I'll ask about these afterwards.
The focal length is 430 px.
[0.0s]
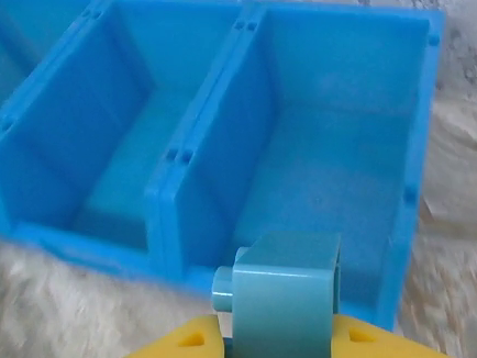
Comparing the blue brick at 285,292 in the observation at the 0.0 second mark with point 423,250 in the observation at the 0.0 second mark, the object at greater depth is point 423,250 in the observation at the 0.0 second mark.
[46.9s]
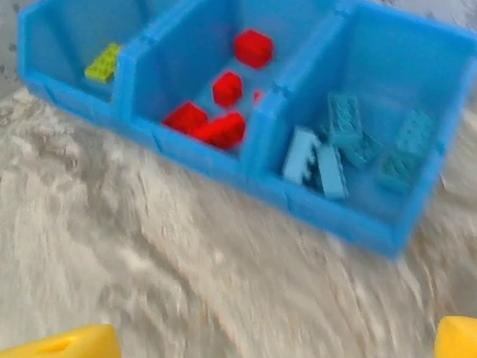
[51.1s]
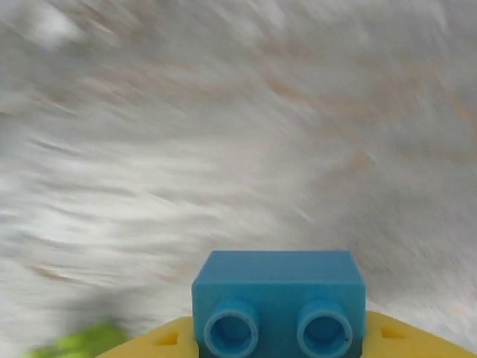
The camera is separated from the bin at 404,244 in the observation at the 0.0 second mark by twenty-two centimetres.
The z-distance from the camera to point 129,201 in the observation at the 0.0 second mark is forty-one centimetres.
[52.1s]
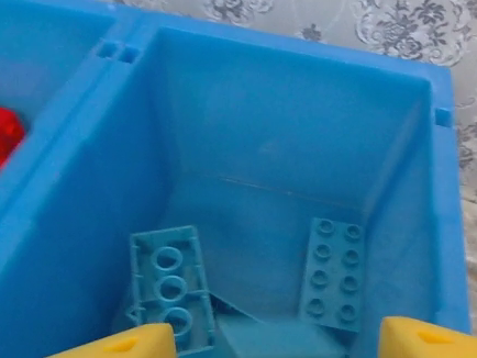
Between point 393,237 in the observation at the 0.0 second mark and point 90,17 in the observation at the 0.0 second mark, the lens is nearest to point 393,237 in the observation at the 0.0 second mark.
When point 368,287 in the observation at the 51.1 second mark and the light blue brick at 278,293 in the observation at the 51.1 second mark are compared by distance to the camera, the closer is the light blue brick at 278,293 in the observation at the 51.1 second mark.
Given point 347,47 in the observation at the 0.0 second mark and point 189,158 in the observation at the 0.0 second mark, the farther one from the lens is point 347,47 in the observation at the 0.0 second mark.
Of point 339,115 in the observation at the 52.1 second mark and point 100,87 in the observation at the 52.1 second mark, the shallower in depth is point 100,87 in the observation at the 52.1 second mark.
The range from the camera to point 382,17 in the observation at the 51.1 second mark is seventeen centimetres.
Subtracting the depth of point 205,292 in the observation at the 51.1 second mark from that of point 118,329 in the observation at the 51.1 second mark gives eleven centimetres.
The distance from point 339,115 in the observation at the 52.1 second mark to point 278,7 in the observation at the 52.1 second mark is nine centimetres.
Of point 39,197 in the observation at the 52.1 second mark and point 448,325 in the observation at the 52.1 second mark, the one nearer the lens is point 448,325 in the observation at the 52.1 second mark.
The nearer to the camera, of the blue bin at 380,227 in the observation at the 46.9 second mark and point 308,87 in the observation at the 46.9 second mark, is the blue bin at 380,227 in the observation at the 46.9 second mark.
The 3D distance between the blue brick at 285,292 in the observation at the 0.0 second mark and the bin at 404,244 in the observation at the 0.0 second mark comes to seventeen centimetres.
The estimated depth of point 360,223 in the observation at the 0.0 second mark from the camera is thirty-five centimetres.
